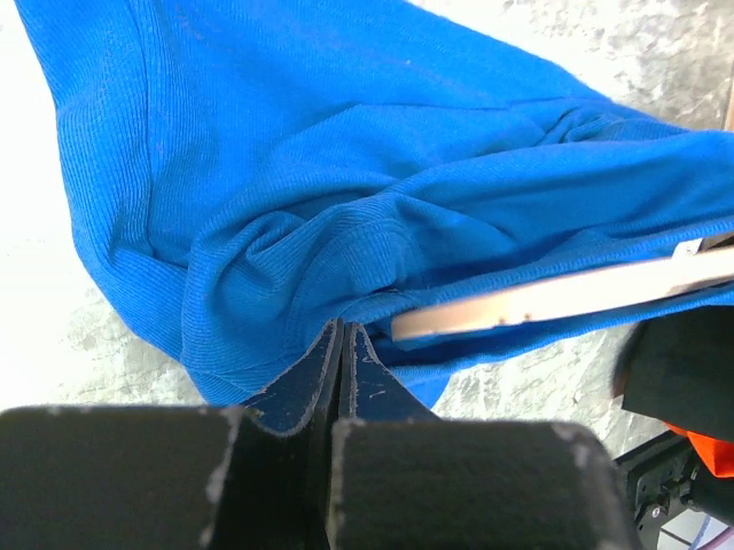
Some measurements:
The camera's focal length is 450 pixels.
Q: What's the spatial distance between point (132, 105) and point (437, 355) in centimeters?
A: 15.6
Q: Quick check: how far is point (582, 304) from point (490, 369) in centimeters?
A: 10.8
Q: Find the distance between point (345, 289) and point (92, 26). (Unit: centimeters)
A: 12.6
